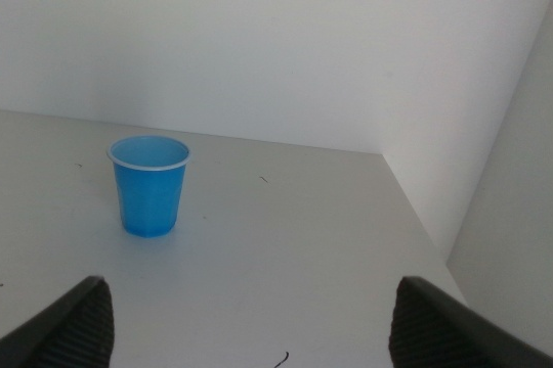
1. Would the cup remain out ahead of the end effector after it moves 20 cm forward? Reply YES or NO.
YES
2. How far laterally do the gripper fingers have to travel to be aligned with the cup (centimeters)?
left 8.0 cm
